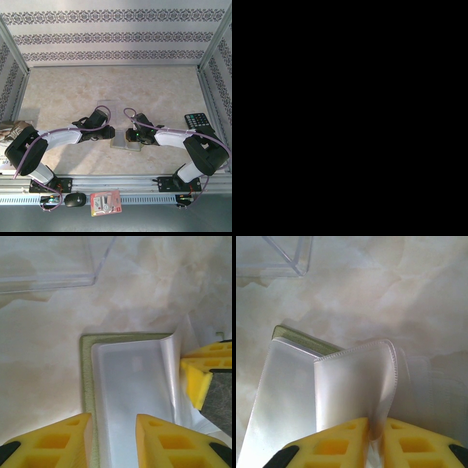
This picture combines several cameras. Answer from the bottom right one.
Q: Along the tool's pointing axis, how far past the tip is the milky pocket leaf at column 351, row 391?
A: 1.4 cm
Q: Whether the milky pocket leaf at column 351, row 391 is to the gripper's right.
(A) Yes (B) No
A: B
